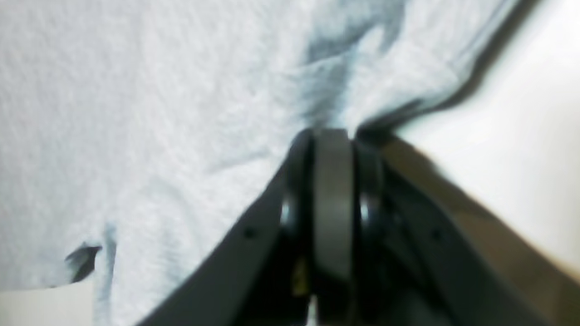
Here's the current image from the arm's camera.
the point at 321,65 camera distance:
0.11 m
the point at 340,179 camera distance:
0.09 m
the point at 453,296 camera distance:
0.06 m
